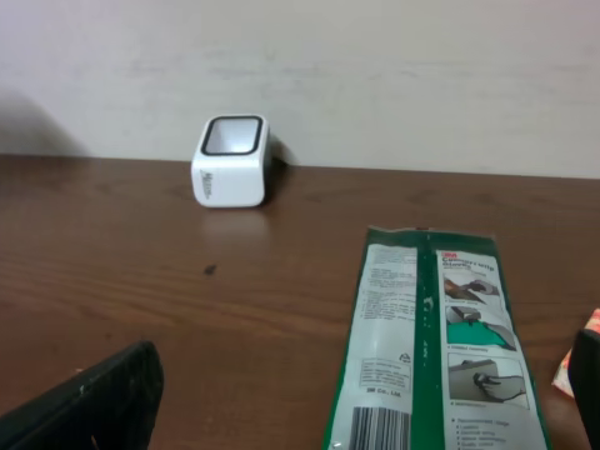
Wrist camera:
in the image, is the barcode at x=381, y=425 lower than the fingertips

Yes

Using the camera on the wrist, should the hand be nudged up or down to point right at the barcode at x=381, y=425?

Down

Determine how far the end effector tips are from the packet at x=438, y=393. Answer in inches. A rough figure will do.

8 inches

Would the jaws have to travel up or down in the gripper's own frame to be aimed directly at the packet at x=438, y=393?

Down

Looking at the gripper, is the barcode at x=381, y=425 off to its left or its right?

Right

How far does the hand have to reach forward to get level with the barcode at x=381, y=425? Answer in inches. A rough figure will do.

4 inches

